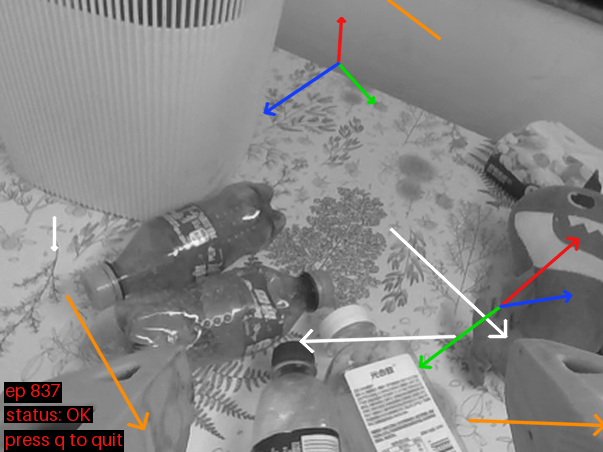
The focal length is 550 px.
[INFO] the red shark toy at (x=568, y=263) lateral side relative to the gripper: Right.
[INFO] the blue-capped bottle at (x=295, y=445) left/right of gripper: Left.
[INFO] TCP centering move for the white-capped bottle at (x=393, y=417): 32 mm to the right; 225 mm down.
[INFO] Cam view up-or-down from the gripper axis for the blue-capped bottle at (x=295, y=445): Down.
